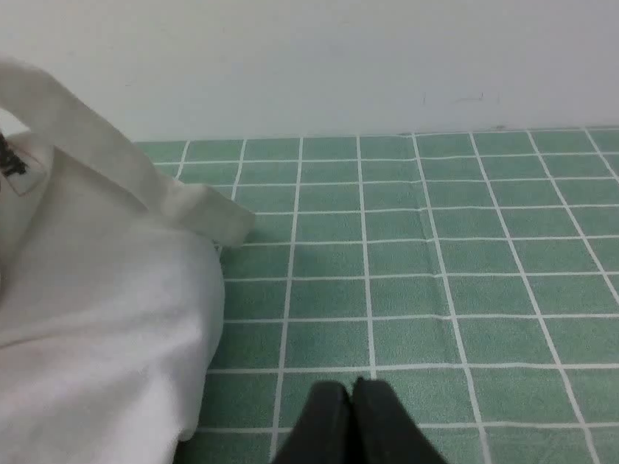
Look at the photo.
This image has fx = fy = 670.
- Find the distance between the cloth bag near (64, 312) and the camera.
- From where the picture was taken, the cloth bag near (64, 312) is about 28.2 cm away.
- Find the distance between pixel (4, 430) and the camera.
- From where the picture was taken, pixel (4, 430) is about 25.2 cm away.
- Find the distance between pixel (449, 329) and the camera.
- From where the picture was taken, pixel (449, 329) is about 37.2 cm away.
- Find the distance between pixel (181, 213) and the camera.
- From where the picture was taken, pixel (181, 213) is about 32.7 cm away.
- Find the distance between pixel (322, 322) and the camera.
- From where the picture was taken, pixel (322, 322) is about 37.5 cm away.
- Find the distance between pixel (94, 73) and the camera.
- From where the picture was taken, pixel (94, 73) is about 52.4 cm away.
